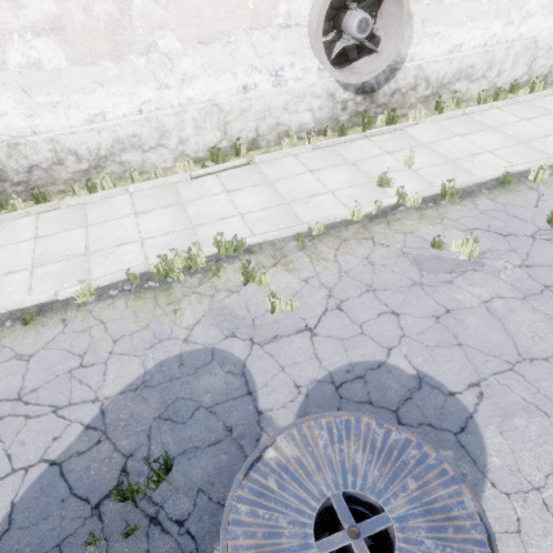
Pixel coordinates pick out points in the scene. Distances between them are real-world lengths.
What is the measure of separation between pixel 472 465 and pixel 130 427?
12.7ft

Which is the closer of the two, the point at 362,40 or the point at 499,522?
the point at 499,522

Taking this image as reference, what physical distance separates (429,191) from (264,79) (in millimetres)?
4525

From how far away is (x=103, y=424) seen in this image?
4.93 metres

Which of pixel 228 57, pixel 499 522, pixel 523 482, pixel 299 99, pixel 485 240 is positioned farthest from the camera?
pixel 299 99

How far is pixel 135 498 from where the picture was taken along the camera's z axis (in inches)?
167

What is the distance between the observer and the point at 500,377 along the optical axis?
5189 mm

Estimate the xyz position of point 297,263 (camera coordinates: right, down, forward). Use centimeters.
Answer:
(34, -21, 708)

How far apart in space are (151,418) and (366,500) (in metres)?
2.77

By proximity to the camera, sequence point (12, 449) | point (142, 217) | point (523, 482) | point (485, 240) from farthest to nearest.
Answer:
point (142, 217)
point (485, 240)
point (12, 449)
point (523, 482)

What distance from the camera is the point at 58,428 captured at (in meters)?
4.91

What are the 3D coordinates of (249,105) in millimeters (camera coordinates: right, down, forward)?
(-654, -4013, 9849)

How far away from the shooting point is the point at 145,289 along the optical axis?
6.78 meters

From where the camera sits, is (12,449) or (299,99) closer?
(12,449)

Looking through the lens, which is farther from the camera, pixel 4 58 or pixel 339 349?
pixel 4 58

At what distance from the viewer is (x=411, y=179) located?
8.93 meters

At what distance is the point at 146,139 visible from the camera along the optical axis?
945cm

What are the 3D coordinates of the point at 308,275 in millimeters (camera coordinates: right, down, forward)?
(521, -11, 6840)

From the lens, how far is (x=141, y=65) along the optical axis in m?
8.54

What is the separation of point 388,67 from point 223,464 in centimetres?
1008

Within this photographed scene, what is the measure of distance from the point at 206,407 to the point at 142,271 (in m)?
3.08

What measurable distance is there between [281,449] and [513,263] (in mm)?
5184

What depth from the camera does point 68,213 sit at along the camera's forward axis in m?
8.77
